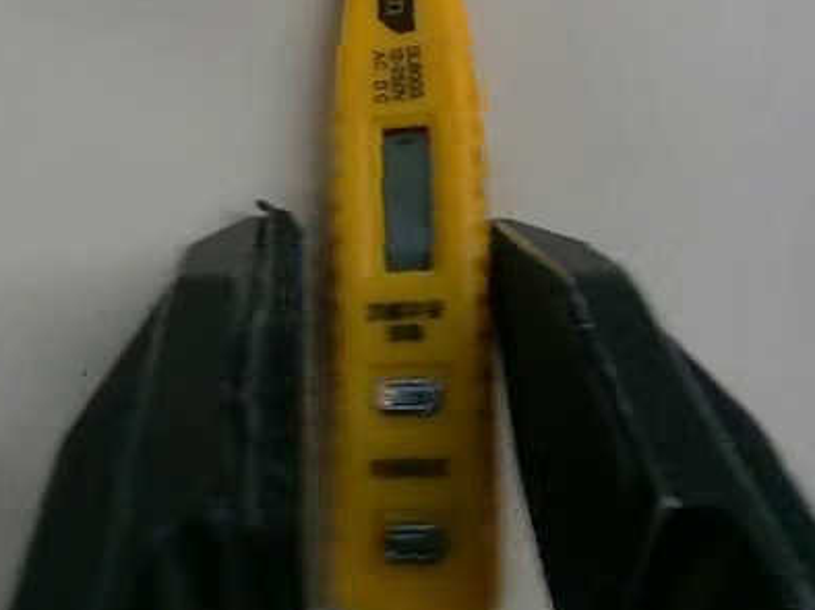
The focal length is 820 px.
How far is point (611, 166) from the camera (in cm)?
10.1
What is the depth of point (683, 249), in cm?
9.9
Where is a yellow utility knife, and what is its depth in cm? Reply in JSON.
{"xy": [414, 561], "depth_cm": 8.4}
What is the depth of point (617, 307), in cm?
7.1
